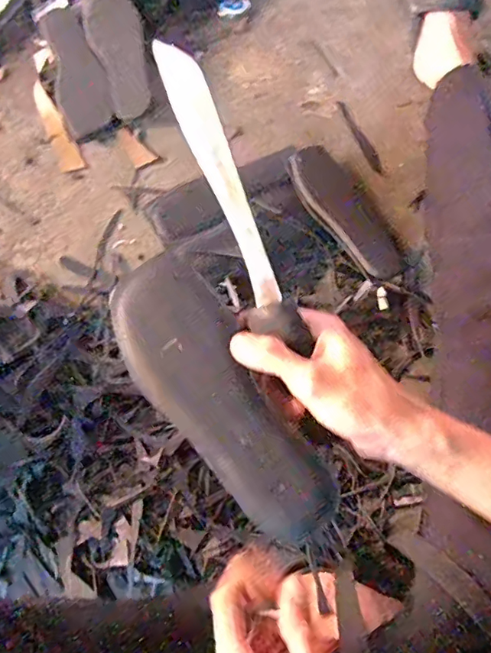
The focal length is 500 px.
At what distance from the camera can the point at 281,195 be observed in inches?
28.85

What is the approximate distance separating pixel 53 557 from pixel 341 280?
0.529m

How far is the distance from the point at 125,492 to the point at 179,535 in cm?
8.5

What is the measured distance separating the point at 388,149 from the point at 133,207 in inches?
15.76

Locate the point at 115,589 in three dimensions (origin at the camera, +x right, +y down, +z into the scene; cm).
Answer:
(-15.3, 31.1, 57.3)

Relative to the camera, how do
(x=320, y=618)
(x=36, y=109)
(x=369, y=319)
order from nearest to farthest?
1. (x=320, y=618)
2. (x=369, y=319)
3. (x=36, y=109)

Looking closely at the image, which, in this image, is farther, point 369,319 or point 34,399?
point 369,319

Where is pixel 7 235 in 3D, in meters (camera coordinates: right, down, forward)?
(-0.360, -0.137, 0.759)

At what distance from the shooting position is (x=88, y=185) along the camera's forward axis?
79.4cm

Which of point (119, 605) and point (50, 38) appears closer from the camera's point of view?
point (119, 605)

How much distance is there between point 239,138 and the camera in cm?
84.9

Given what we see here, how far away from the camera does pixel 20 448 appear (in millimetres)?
611

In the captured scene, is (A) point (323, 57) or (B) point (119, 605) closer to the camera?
(B) point (119, 605)

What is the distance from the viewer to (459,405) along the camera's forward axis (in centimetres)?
67.6

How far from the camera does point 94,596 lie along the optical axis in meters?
0.574

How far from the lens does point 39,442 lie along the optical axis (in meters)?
0.624

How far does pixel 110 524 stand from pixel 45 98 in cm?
67.9

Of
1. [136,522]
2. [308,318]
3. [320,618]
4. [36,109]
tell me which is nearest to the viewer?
[308,318]

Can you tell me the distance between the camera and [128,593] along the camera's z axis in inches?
22.47

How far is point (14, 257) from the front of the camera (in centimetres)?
74.4

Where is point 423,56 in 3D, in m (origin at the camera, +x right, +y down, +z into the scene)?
(0.263, -0.399, 0.769)

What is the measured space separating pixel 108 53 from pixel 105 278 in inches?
15.38

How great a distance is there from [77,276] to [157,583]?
1.428 feet
